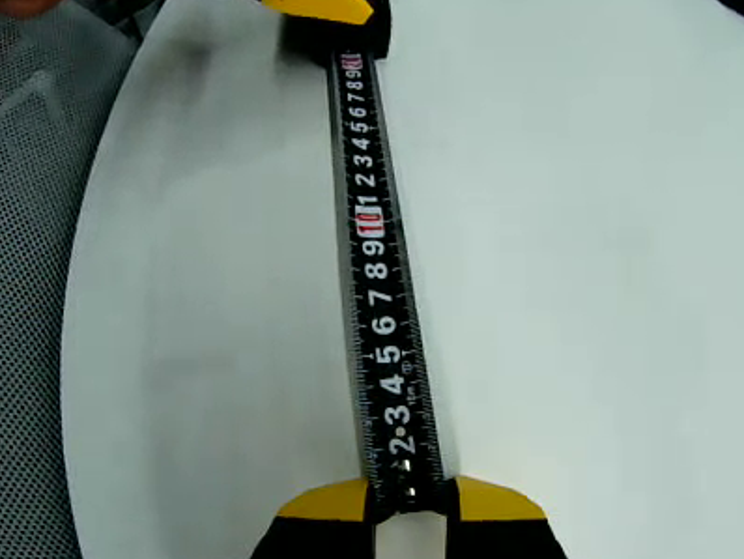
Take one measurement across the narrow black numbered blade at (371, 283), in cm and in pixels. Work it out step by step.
Actual span ~ 2.2 cm
Opposite edges: (344, 288), (410, 277)
Span in pixels = sqrt((410 - 344)**2 + (288 - 277)**2) = 67 px
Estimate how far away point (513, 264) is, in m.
0.149
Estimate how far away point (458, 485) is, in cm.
9.8
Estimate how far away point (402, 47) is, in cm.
19.2
